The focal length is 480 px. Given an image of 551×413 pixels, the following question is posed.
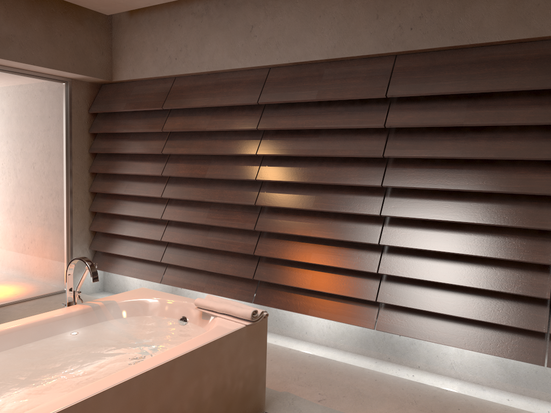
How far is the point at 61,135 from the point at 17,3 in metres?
1.15

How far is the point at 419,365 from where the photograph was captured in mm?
3176

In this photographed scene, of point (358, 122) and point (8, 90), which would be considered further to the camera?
point (8, 90)

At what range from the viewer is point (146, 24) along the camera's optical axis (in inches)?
165

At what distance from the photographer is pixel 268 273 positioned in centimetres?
360

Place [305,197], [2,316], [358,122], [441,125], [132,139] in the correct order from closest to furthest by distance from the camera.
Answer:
[441,125], [358,122], [305,197], [2,316], [132,139]

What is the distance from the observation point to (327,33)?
3286 millimetres

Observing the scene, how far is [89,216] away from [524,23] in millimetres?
3950

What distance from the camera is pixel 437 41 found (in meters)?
2.90

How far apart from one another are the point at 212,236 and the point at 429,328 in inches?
71.4

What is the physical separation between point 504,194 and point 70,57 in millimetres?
3577

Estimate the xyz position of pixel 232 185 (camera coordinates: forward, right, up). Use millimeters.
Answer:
(3792, -344, 165)

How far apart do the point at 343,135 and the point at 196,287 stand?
176 cm

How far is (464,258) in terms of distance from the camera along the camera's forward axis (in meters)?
2.90

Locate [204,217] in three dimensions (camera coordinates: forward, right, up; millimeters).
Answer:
(3899, -578, -90)

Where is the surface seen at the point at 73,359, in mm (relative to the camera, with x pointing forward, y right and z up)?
(2006, -849, -643)

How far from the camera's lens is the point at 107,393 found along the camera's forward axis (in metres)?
1.58

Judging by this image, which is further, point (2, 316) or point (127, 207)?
point (127, 207)

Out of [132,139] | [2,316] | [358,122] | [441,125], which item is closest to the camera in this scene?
[441,125]

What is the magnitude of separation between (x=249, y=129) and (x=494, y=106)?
1.68 metres

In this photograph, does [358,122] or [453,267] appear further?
[358,122]

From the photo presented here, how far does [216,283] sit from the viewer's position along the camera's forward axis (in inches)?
154

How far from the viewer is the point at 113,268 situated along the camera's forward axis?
4.53 metres
